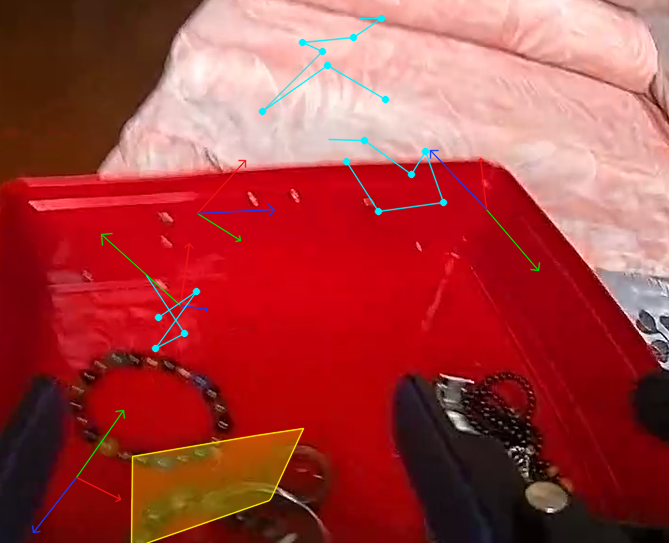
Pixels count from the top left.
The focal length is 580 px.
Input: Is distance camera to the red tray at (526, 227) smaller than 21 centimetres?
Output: Nope.
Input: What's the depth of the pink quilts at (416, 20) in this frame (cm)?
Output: 73.6 centimetres.
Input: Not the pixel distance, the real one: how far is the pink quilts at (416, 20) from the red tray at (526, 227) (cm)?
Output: 55.7 centimetres.
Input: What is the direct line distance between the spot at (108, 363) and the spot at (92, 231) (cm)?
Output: 6.0 centimetres.
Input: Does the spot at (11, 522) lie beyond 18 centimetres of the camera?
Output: Nope.
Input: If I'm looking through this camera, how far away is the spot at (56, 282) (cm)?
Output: 24.8 centimetres.
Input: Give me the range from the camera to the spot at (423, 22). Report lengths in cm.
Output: 73.8 centimetres.
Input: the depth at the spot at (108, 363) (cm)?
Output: 23.4 centimetres.
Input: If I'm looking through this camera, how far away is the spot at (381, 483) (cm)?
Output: 22.4 centimetres.
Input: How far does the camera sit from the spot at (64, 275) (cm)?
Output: 24.9 centimetres.
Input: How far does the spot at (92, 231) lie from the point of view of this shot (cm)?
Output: 24.1 centimetres.
